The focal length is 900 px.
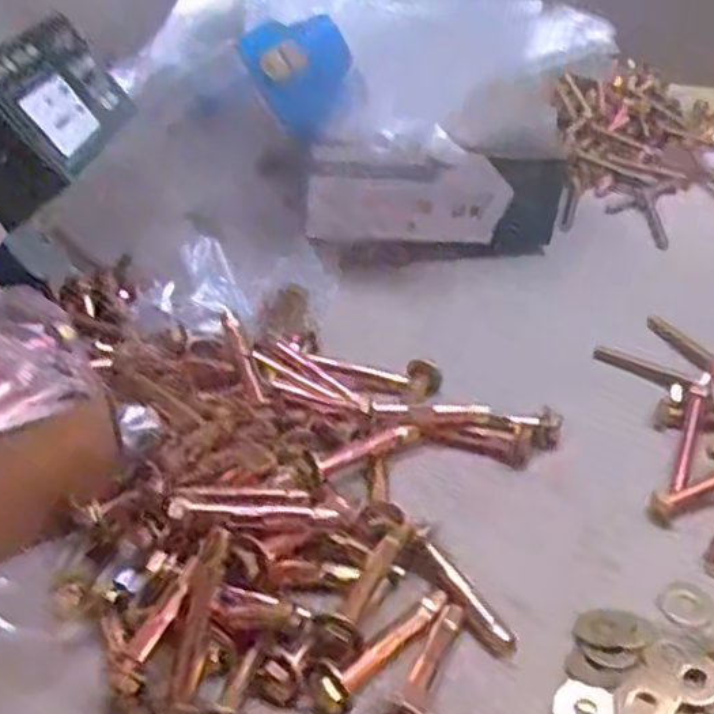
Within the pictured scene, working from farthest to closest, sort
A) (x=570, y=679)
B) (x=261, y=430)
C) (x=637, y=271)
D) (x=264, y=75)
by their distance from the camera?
1. (x=637, y=271)
2. (x=264, y=75)
3. (x=261, y=430)
4. (x=570, y=679)

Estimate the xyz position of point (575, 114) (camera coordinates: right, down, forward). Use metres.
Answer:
(0.171, -0.190, 0.696)

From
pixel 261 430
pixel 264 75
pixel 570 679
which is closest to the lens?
pixel 570 679

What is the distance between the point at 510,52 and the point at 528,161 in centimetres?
6.7

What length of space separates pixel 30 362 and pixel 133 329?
0.309ft

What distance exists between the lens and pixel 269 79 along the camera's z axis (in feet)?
1.641

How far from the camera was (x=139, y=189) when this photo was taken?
0.610 metres

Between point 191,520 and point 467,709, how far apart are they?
0.401 feet

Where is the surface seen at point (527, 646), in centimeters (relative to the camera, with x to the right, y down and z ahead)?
(6.5, 11.0, 34.5)

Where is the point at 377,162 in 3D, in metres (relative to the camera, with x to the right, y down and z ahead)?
(0.012, -0.111, 0.512)

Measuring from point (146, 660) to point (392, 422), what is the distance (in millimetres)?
165

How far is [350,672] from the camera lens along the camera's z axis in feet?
1.072

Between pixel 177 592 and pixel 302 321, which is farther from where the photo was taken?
pixel 302 321

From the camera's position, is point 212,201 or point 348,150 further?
point 212,201

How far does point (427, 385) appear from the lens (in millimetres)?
468

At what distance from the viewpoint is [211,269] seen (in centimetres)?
49.3

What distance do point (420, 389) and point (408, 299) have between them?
0.093 metres

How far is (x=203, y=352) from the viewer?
45.7 cm

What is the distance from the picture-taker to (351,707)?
323 millimetres

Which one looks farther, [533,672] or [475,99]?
[475,99]

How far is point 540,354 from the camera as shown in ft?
1.721

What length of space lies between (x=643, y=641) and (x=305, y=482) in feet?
0.491

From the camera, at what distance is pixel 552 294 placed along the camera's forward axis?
0.555m
